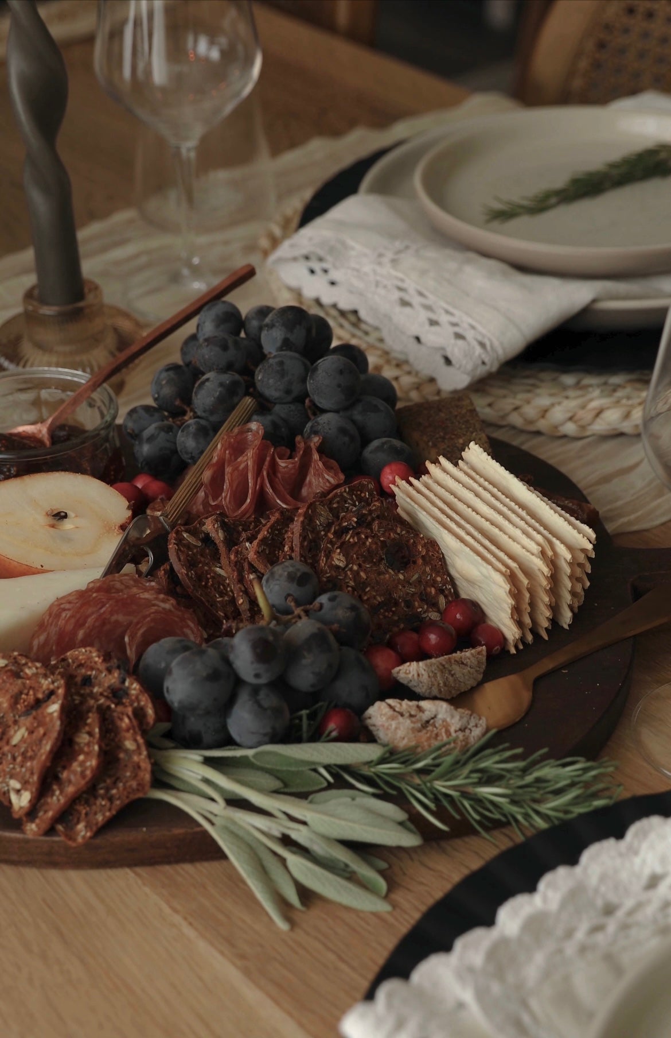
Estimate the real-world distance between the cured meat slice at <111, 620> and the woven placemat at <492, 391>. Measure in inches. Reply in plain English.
The segment joining the cured meat slice at <111, 620> and the woven placemat at <492, 391> has a length of 12.9 in.
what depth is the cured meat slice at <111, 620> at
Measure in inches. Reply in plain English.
The cured meat slice at <111, 620> appears at a camera distance of 28.7 in.
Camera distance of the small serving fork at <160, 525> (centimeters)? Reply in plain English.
Seen from the camera, the small serving fork at <160, 525> lies at a depth of 80.4 cm.
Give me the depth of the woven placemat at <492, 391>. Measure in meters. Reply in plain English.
The woven placemat at <492, 391> has a depth from the camera of 0.967 m.
